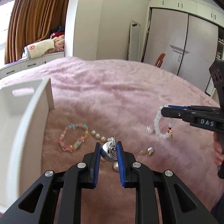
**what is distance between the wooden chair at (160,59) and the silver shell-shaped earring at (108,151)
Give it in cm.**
167.0

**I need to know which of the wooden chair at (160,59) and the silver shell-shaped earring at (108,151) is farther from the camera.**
wooden chair

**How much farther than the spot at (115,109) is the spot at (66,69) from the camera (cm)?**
18.9

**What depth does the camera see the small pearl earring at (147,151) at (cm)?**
20.5

